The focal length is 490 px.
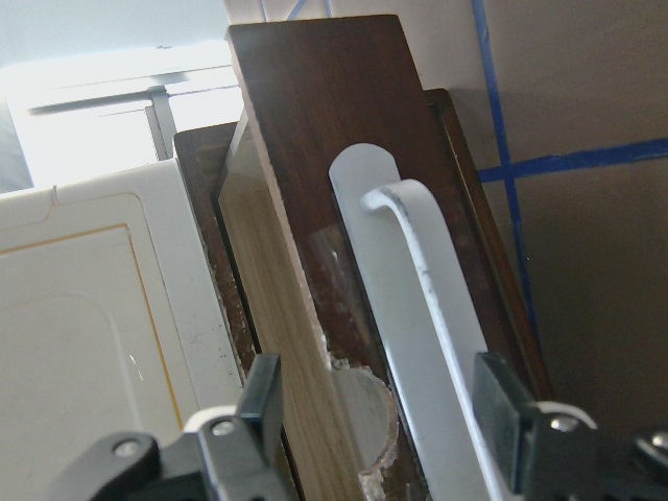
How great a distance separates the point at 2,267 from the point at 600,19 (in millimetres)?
344

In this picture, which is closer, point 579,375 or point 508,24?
point 508,24

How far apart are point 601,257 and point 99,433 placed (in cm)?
30.3

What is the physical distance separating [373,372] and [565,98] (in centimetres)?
19.9

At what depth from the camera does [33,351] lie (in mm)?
270

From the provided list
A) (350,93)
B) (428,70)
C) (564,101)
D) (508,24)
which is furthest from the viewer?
(428,70)

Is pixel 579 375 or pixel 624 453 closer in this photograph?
pixel 624 453

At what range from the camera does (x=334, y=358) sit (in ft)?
0.586

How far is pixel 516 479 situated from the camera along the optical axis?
104mm

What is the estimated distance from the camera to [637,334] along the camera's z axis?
0.277 meters

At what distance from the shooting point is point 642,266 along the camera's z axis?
26.2 cm

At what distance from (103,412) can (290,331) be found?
114 millimetres

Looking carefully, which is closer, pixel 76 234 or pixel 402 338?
pixel 402 338

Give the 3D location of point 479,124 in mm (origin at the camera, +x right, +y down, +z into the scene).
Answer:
(98, -89, 350)

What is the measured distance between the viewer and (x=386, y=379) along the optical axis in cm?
18.5

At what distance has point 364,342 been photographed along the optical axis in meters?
0.183

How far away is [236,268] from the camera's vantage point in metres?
0.303

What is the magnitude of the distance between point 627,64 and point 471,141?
0.437ft

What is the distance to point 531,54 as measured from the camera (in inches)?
11.44

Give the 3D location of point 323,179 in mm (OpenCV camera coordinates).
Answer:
(-8, -27, 189)

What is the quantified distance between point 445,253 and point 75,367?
0.225 m

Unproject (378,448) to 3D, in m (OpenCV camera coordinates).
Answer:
(0.013, 0.075, 0.184)

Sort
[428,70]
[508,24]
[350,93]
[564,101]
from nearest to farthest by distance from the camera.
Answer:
1. [350,93]
2. [564,101]
3. [508,24]
4. [428,70]
